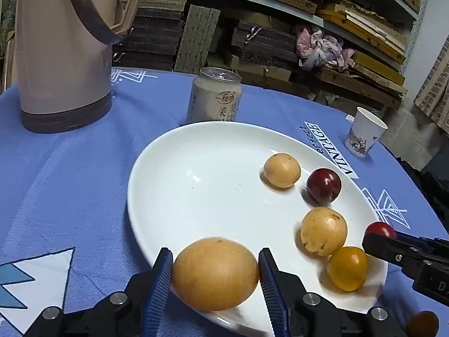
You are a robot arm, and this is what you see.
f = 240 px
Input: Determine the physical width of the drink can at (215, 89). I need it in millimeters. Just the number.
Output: 61
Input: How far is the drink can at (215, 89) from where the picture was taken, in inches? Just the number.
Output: 10.2
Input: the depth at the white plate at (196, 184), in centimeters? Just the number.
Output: 23.3
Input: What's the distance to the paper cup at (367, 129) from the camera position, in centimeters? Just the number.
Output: 36.6
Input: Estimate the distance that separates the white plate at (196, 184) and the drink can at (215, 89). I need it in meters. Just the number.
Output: 0.118
